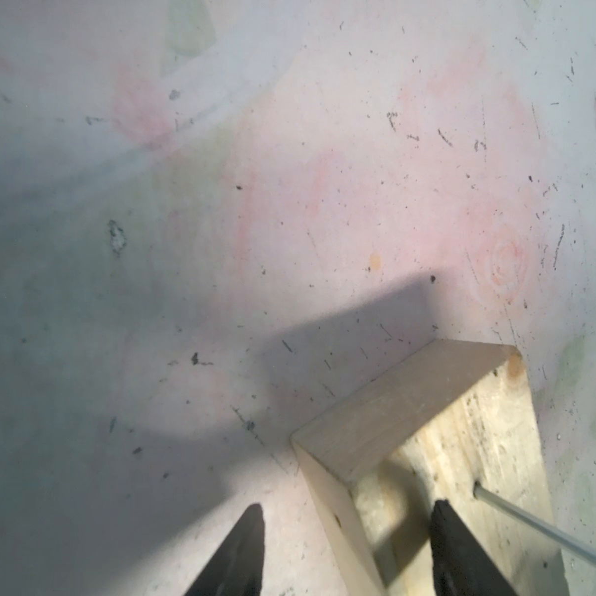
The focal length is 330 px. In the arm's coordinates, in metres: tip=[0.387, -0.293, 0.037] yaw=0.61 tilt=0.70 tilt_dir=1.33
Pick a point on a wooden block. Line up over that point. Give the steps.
Wooden block: pixel (437, 429)
Where the gripper would land: (345, 508)
Error right in the picture ≈ 0.020 m
Error up in the picture ≈ 0.022 m
Picture right, in the arm's axes = (cos(yaw), sin(yaw)) = (cos(0.61), sin(0.61)) = (0.820, 0.573)
Picture up, in the arm's axes = (-sin(yaw), cos(yaw)) = (-0.573, 0.820)
Move = error right × picture right + error up × picture up = 0.020 × (0.820, 0.573) + 0.022 × (-0.573, 0.820) = (0.004, 0.029) m
New position = tip + move = (0.387, -0.293) + (0.004, 0.029) = (0.391, -0.264) m
Distance to move = √(0.004² + 0.029²) = 0.029 m
Lined up to begin with (within 0.02 m)? 0.029 ≥ 0.02, so no
